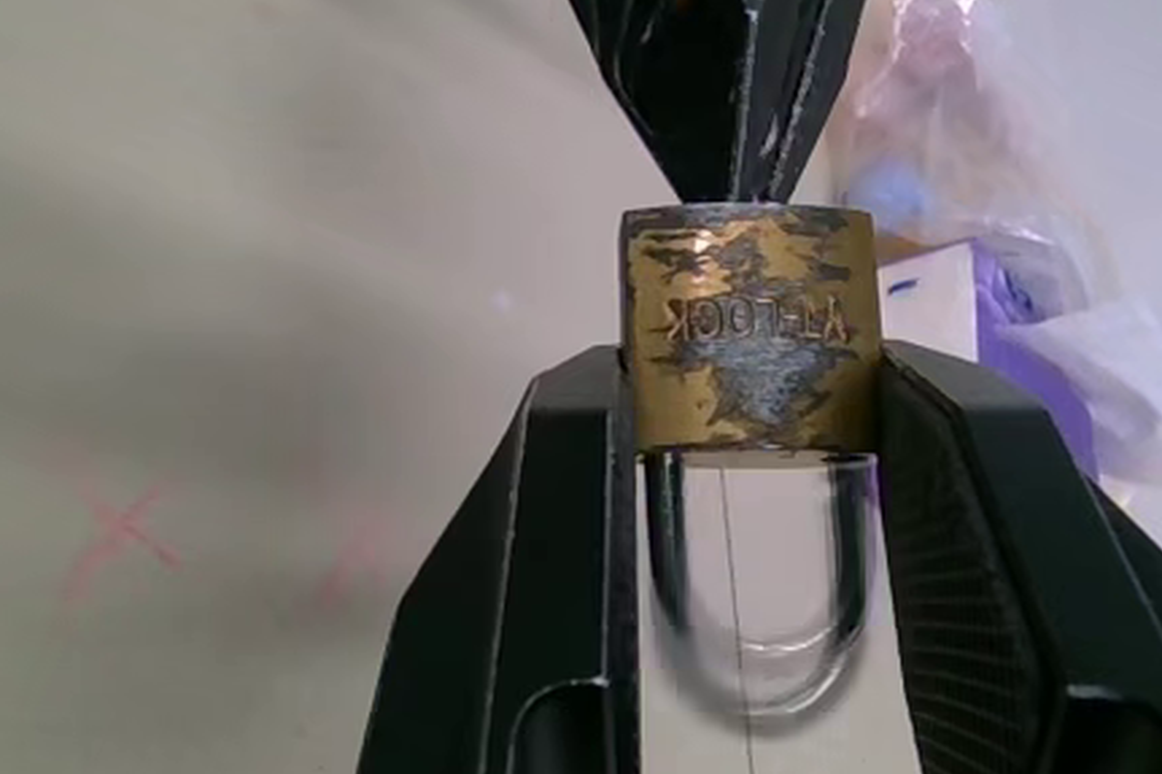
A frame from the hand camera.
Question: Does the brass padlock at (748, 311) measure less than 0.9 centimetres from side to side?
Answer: no

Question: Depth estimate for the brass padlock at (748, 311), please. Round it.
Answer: roughly 10 centimetres

